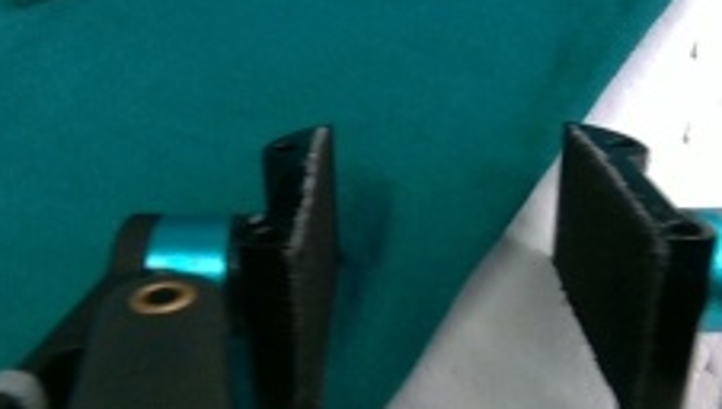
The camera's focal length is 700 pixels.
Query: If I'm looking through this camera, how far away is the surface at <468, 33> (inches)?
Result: 5.0
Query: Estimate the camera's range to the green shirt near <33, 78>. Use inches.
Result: 5.0
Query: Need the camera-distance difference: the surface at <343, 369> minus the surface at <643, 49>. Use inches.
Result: -1.1
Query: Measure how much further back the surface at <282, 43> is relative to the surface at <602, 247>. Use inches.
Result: 1.8
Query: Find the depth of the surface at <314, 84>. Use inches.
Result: 4.9
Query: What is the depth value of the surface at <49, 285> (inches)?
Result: 4.3
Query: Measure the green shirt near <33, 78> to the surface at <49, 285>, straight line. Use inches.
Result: 1.6
